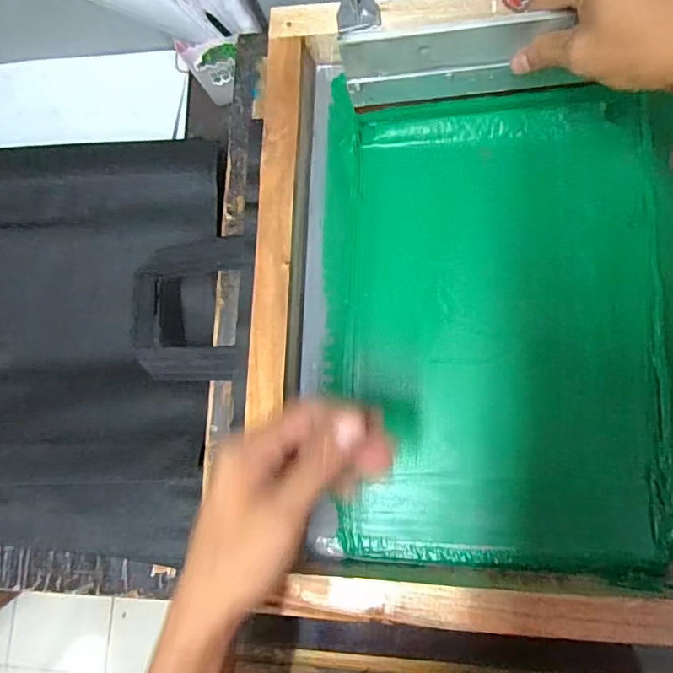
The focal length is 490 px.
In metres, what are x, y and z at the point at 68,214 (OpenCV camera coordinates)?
(-0.290, -0.134, 0.571)

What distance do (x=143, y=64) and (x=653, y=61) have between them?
63.5cm

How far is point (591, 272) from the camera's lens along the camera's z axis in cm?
40.7

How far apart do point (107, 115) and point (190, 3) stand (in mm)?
220

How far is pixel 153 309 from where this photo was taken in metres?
0.511

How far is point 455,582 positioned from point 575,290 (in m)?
0.259

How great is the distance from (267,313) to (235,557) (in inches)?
8.19

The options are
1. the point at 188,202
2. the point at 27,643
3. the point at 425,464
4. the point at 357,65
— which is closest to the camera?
the point at 357,65

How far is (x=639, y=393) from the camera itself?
14.93 inches

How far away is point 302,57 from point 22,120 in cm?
47.1

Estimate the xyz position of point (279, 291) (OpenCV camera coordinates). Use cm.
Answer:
(-4.4, -3.7, 41.1)

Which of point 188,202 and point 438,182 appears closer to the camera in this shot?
point 438,182

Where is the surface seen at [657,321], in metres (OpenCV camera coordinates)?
(0.267, -0.012, 0.383)

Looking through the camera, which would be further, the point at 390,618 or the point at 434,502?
the point at 434,502

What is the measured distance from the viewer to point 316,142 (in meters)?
0.466

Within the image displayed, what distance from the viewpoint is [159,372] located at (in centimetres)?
49.2

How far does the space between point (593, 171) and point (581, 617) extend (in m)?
0.355

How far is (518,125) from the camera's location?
424 mm

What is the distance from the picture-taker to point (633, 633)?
32.0cm

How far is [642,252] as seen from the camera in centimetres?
39.3

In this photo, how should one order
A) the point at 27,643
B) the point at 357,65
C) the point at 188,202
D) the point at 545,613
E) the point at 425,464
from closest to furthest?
1. the point at 545,613
2. the point at 357,65
3. the point at 425,464
4. the point at 188,202
5. the point at 27,643

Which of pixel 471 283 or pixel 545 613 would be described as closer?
pixel 545 613

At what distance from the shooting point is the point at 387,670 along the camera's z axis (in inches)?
15.46
